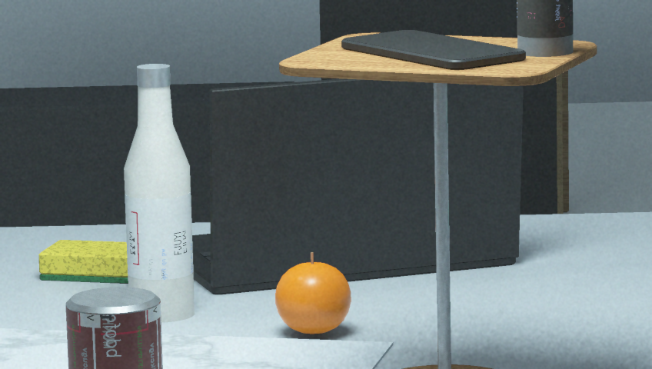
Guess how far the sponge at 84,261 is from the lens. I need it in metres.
approximately 2.81 meters
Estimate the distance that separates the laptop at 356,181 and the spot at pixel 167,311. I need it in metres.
approximately 0.24 meters
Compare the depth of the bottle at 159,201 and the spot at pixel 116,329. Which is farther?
the bottle at 159,201
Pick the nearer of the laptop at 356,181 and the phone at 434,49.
the phone
